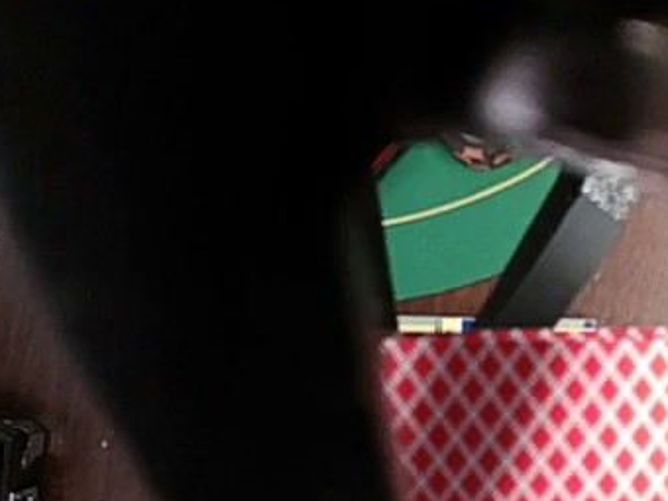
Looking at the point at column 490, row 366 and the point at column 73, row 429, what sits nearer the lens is the point at column 490, row 366.
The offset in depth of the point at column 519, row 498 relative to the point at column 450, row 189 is -228 mm.
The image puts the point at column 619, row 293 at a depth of 273 mm.
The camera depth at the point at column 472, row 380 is 72 mm.
